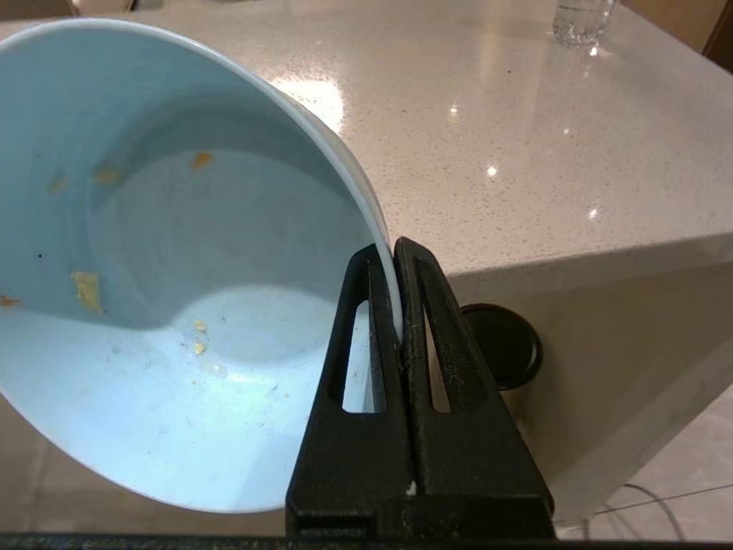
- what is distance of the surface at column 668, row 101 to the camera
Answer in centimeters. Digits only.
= 54.0
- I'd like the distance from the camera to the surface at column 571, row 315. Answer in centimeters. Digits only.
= 89.4
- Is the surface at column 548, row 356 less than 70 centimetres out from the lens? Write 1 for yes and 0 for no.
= 0
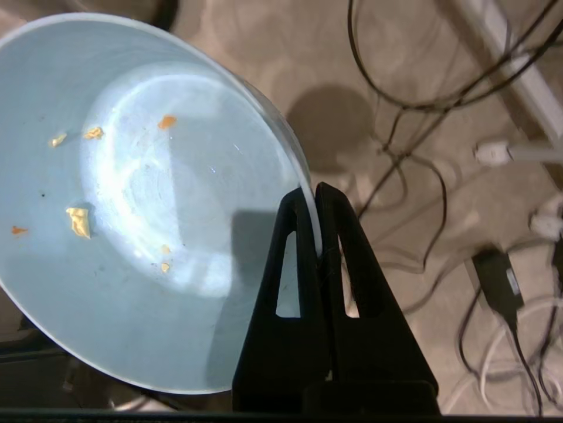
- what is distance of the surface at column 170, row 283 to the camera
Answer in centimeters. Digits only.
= 15.5
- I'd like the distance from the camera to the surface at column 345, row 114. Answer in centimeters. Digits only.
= 61.9
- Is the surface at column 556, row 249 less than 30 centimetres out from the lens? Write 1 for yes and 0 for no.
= 0
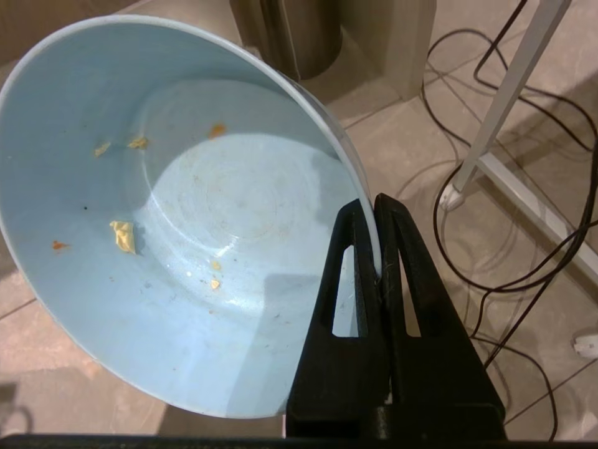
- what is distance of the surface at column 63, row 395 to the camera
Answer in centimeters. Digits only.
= 73.8
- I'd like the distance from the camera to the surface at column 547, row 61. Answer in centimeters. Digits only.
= 82.9
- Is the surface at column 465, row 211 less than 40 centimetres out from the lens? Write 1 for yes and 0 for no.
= 0
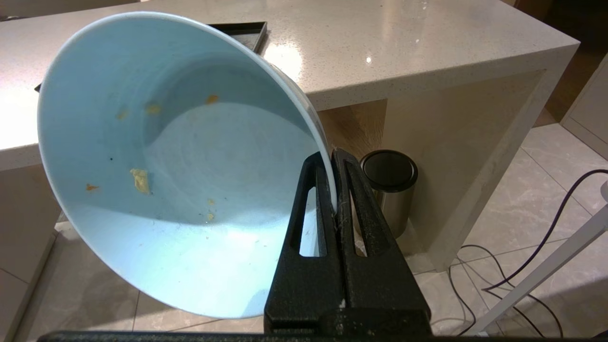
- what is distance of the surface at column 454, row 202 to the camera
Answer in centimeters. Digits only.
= 92.8
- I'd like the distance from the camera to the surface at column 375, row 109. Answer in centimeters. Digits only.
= 187.1
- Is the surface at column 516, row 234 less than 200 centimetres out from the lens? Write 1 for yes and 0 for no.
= 1
